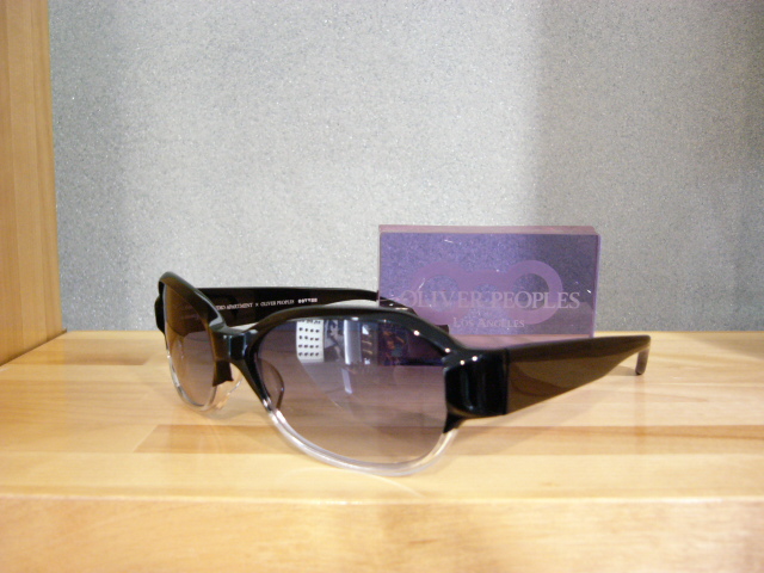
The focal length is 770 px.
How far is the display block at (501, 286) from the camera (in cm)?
32.5
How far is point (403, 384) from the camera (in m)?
0.257
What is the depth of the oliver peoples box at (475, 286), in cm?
32.5
